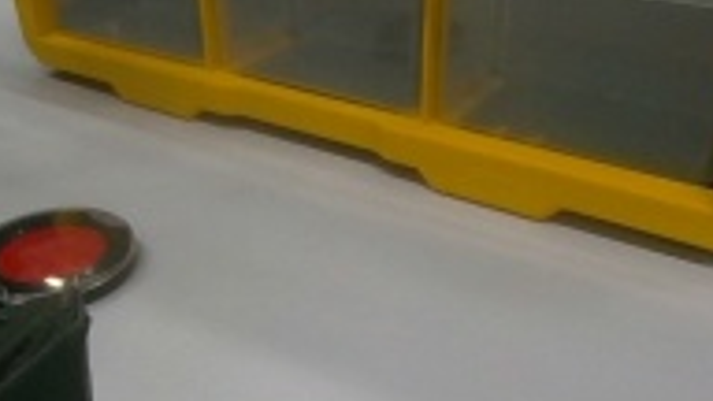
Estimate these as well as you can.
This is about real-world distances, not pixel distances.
d(the spot at <183, 124>, the spot at <506, 224>) - 17.9 cm
the spot at <662, 339> distance from viewpoint - 25.8 cm
range to the spot at <506, 224> - 32.1 cm
the spot at <703, 235> camera depth - 28.7 cm
nearest pick (the spot at <183, 124>, the spot at <685, 1>) - the spot at <685, 1>
farther from viewpoint the spot at <165, 391> vs the spot at <488, 202> - the spot at <488, 202>
measured distance the spot at <685, 1> to the spot at <703, 235> - 8.1 cm
the spot at <165, 391> → the spot at <662, 339> length - 15.9 cm
